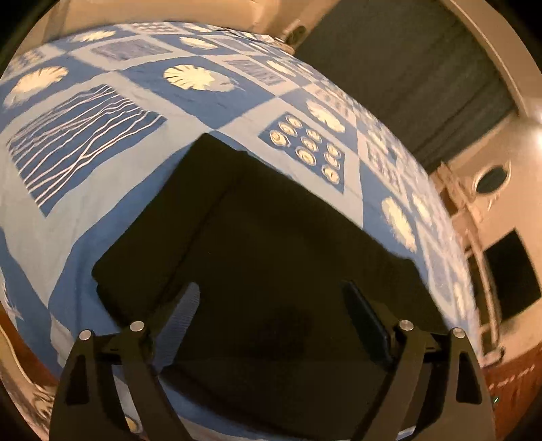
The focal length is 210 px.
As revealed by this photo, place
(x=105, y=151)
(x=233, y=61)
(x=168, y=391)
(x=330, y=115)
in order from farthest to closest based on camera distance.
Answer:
(x=330, y=115) → (x=233, y=61) → (x=105, y=151) → (x=168, y=391)

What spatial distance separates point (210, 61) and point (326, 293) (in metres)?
0.519

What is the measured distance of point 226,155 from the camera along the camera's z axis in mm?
180

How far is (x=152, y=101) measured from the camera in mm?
195

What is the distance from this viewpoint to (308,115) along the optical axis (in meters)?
0.423

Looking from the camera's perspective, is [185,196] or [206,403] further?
[185,196]

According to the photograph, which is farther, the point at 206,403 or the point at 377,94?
the point at 377,94

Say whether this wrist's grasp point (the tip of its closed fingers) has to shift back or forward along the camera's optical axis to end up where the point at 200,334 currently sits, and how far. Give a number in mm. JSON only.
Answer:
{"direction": "back", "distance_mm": 24}

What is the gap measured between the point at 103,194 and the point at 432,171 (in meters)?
3.696

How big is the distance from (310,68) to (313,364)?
1601 millimetres

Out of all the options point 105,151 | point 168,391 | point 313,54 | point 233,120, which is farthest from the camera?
point 313,54

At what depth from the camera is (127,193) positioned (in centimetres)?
13.2

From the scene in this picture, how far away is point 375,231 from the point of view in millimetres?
299

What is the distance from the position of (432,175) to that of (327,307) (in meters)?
3.467

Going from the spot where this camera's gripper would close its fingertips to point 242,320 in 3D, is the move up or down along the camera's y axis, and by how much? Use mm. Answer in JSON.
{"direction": "down", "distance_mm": 22}

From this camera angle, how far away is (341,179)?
32.2 centimetres

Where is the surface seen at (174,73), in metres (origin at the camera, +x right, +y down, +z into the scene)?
(-0.166, -0.268, 0.257)

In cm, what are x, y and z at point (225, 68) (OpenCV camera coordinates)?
(-10.5, -36.7, 36.5)

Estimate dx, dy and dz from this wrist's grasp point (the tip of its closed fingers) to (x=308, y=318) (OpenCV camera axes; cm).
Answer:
(2.7, 3.0, 0.9)

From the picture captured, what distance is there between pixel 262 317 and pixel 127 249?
0.096 m

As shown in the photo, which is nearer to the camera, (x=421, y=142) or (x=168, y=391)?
(x=168, y=391)

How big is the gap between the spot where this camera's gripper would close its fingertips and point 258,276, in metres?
0.012

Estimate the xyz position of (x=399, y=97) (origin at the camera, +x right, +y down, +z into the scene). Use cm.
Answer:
(173.5, -177.1, 200.5)

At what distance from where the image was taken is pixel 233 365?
0.343ft

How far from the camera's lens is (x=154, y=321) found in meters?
0.069

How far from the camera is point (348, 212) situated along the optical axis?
10.94 inches

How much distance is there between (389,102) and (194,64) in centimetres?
287.4
